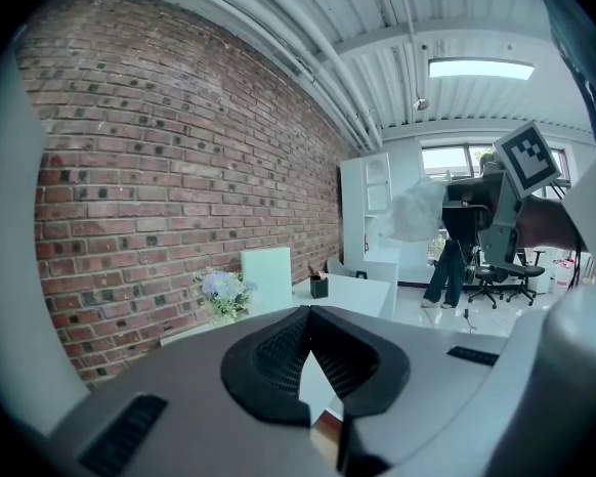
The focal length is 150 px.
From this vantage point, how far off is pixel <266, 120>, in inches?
The camera is 35.0 inches from pixel <266, 120>.

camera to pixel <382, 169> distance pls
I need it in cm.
Depth: 149.5 centimetres.

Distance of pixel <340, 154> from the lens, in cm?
194.6 centimetres, roughly.

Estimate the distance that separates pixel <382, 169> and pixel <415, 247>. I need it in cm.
My estimate is 182.0 centimetres.

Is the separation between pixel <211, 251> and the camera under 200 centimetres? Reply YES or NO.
YES

